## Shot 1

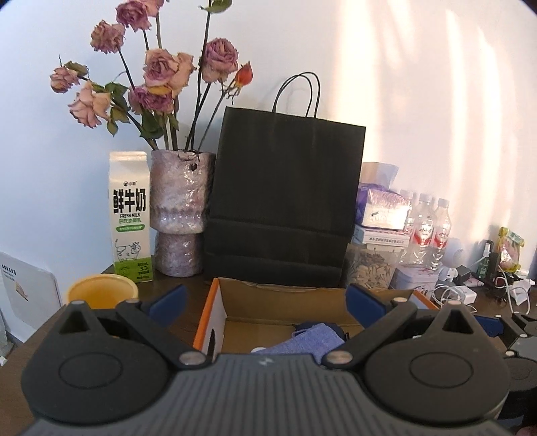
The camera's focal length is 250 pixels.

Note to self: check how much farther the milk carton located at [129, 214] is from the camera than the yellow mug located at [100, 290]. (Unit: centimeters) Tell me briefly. Roughly 10.7 cm farther from the camera.
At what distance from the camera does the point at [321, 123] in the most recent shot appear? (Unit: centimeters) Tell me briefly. Close to 40.6 cm.
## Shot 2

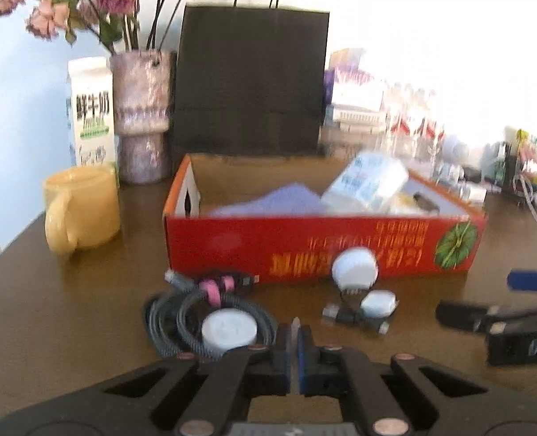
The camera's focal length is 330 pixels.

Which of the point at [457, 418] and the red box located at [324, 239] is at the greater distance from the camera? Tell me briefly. Probably the red box located at [324, 239].
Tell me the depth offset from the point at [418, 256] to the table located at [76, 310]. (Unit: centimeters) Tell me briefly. Close to -6.3 cm.
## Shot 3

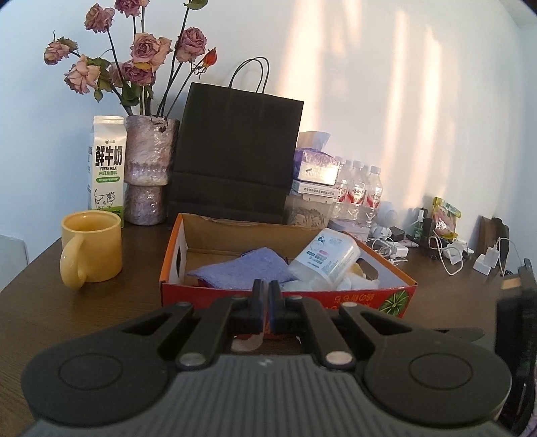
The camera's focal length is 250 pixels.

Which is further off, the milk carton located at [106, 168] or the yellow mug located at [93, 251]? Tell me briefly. the milk carton
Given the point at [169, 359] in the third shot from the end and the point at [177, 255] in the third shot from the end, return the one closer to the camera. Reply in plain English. The point at [169, 359] in the third shot from the end, it seems.
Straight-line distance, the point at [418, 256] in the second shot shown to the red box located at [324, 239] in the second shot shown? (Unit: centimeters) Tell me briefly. ~10.9 cm
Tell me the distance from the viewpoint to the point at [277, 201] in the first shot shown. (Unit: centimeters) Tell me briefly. 43.5 cm from the camera.
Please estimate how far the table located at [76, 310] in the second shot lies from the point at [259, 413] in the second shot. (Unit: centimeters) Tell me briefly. roughly 18.5 cm
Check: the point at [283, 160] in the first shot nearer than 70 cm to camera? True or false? true
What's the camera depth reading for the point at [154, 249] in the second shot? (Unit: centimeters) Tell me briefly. Roughly 35.4 cm from the viewpoint.
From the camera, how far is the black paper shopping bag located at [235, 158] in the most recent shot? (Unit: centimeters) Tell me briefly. 52.2 cm from the camera.
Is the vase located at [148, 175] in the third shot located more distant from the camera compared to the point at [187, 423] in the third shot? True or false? true
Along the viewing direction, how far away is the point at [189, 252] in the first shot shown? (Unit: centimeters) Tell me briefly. 46.7 cm.
